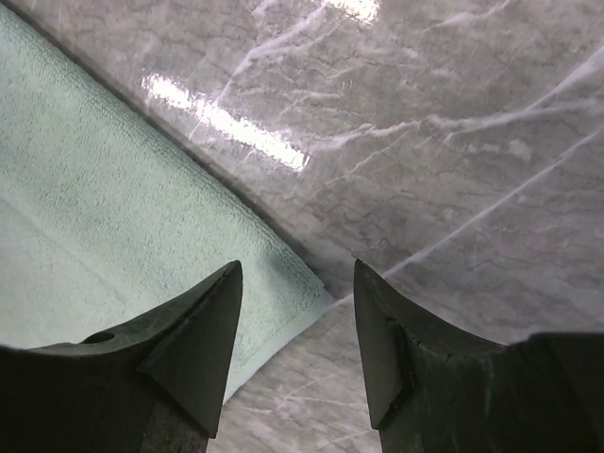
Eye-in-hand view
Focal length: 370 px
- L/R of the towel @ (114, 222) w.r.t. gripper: left
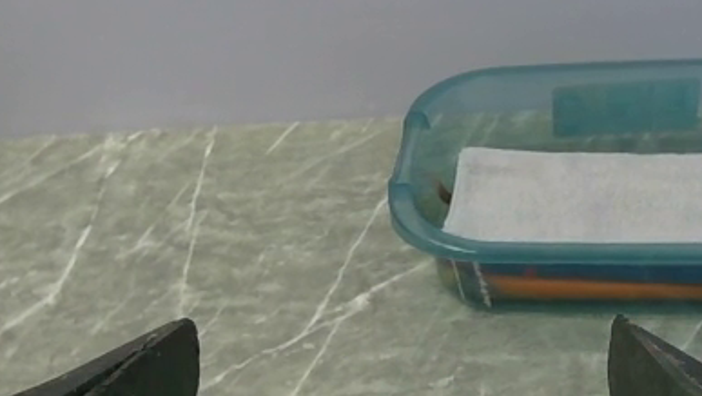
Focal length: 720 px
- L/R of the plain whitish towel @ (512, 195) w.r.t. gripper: right
